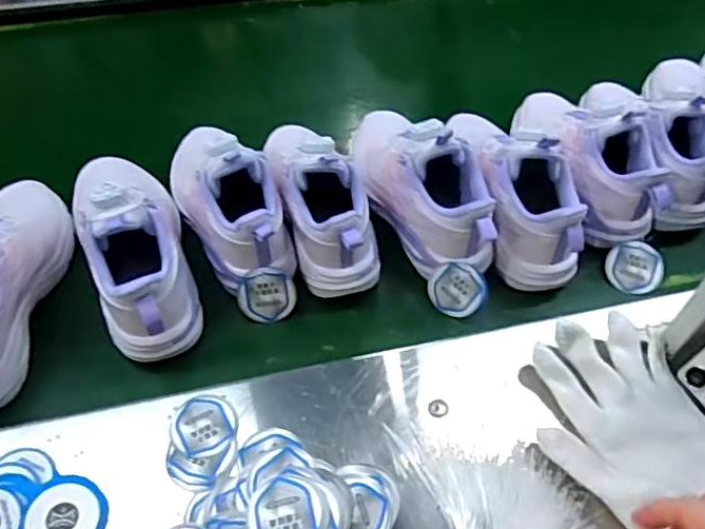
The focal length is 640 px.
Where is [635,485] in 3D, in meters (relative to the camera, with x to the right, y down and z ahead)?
(0.189, 0.147, 0.427)

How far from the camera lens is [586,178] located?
0.59 metres

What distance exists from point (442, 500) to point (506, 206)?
248 mm

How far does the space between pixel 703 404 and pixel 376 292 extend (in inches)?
10.59

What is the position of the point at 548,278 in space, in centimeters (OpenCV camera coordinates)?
(17.1, 1.2, 55.7)

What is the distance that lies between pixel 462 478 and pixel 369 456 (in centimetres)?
6.5

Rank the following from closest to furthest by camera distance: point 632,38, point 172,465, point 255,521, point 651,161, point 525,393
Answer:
1. point 255,521
2. point 172,465
3. point 525,393
4. point 651,161
5. point 632,38

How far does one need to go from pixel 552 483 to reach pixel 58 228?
1.481ft

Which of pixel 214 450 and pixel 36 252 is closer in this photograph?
pixel 214 450

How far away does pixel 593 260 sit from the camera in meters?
0.59

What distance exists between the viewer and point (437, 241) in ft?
1.78

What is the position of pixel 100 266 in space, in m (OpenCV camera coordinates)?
(-0.192, 0.001, 0.483)

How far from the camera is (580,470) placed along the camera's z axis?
0.44 meters

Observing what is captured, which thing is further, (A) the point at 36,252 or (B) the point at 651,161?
(B) the point at 651,161

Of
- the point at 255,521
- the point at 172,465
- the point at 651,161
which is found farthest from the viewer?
the point at 651,161

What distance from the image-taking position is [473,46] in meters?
0.80

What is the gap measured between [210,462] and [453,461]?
170 mm

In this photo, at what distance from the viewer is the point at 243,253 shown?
52.2 centimetres

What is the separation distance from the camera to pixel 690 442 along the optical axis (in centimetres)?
45.0

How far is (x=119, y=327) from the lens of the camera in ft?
1.63

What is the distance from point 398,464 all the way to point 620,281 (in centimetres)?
27.9

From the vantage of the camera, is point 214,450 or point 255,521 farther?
point 214,450

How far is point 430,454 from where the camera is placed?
0.45 m
